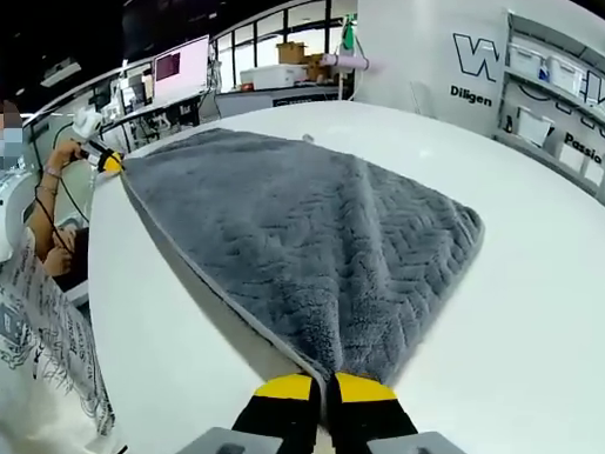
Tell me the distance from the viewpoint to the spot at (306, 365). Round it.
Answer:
11 cm.
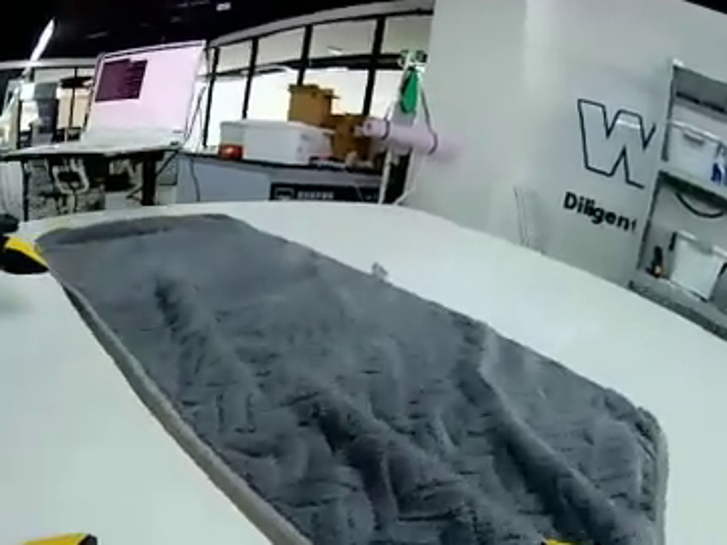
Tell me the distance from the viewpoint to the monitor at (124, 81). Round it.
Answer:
86 cm.
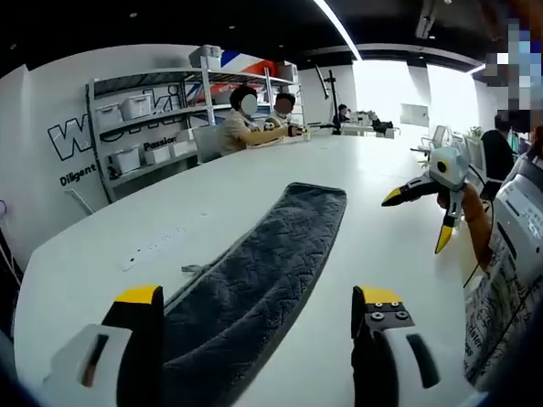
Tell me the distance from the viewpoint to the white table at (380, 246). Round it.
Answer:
30 cm.
